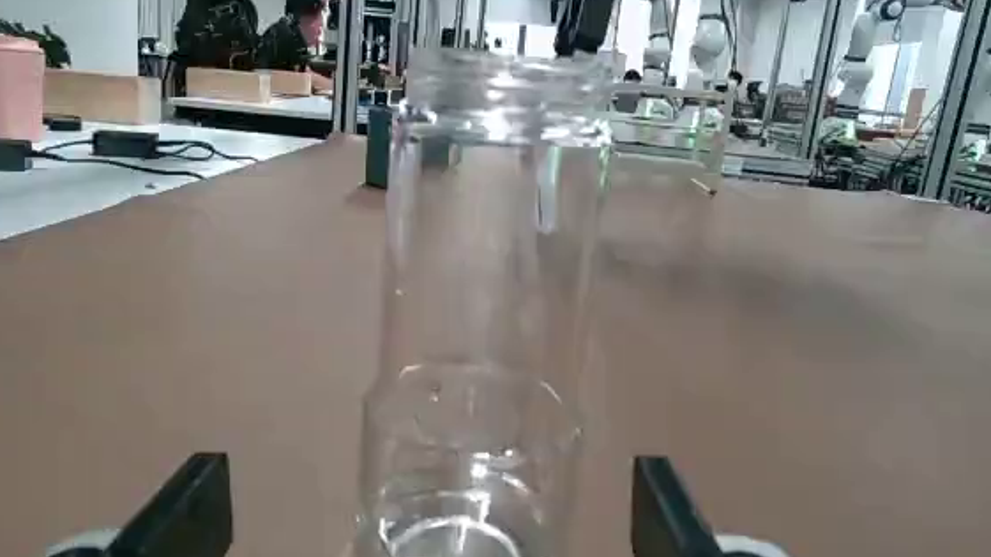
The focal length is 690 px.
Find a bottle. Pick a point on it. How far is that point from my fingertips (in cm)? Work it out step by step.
Where the fingertips would meet: pixel (436, 464), depth: about 15.6 cm
Bottle: pixel (499, 138), depth: about 14.4 cm
Ahead = object depth - fingertip depth = 14.4 - 15.6 = -1.2 cm
Right of the fingertips: about 1.4 cm
Down from the fingertips: about -7.2 cm
Total distance = sqrt(ahead^2 + right^2 + down^2) = sqrt((-1.2)^2 + 1.4^2 + (-7.2)^2) = 7.4 cm
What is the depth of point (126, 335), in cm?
36.6
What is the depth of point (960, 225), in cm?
102.3
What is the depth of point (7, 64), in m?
0.995
